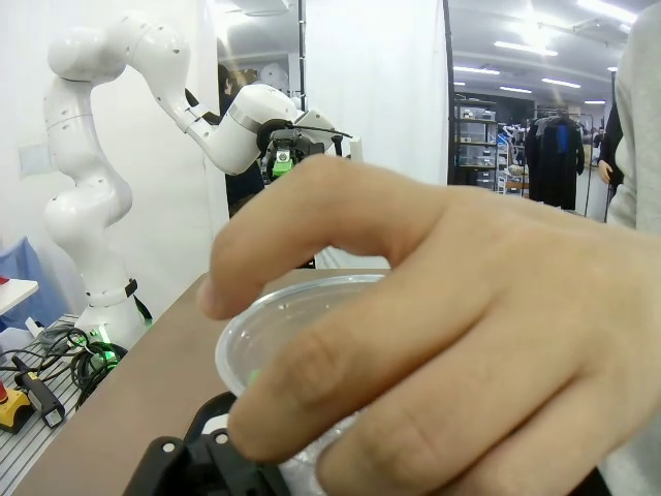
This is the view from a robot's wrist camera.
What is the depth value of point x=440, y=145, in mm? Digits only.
2064
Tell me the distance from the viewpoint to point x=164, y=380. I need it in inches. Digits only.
20.0
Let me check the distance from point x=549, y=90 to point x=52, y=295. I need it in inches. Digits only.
240.1
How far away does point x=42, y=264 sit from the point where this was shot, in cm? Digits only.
203.8
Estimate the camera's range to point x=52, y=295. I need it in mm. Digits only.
2027
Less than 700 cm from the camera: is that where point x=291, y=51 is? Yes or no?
Yes
